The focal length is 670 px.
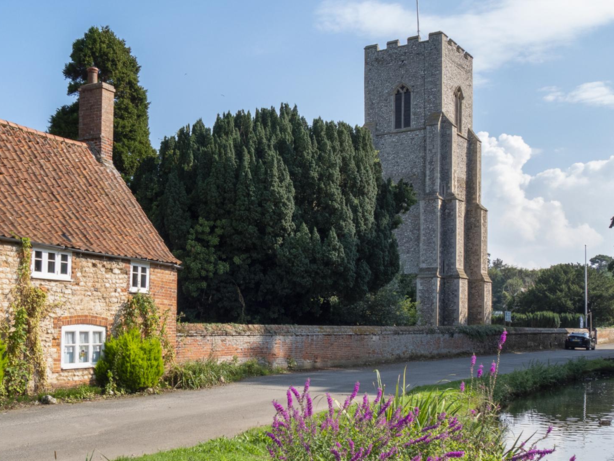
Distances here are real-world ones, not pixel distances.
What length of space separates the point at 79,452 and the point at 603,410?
44.2 feet

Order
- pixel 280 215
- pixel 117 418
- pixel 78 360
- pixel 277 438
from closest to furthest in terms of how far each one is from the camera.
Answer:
pixel 277 438
pixel 117 418
pixel 78 360
pixel 280 215

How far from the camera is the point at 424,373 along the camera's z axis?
21.4 metres

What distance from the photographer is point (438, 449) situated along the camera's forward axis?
6.88m

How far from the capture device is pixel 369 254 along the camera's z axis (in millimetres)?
29007

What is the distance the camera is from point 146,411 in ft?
40.8

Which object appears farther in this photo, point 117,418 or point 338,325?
point 338,325

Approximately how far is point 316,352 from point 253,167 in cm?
783

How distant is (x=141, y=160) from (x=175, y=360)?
16.0 metres

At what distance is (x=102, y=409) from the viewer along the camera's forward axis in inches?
497

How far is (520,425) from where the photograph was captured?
14.5m

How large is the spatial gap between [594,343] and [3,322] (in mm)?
44922

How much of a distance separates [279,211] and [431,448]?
18.9 meters

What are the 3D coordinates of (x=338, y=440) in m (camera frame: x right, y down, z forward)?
(0.30, 2.02, 6.50)

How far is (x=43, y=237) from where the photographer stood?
13.9m

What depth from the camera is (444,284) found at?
50.3 meters

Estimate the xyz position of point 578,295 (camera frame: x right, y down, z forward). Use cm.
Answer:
(2605, 620, 6569)

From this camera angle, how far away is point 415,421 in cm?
861

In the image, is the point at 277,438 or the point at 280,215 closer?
the point at 277,438

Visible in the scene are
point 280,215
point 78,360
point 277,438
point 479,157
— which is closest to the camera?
point 277,438

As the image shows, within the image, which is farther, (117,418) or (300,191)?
(300,191)

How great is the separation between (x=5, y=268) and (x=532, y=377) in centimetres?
1535

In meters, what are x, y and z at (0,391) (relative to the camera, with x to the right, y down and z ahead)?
(-5.85, 3.07, 12.71)
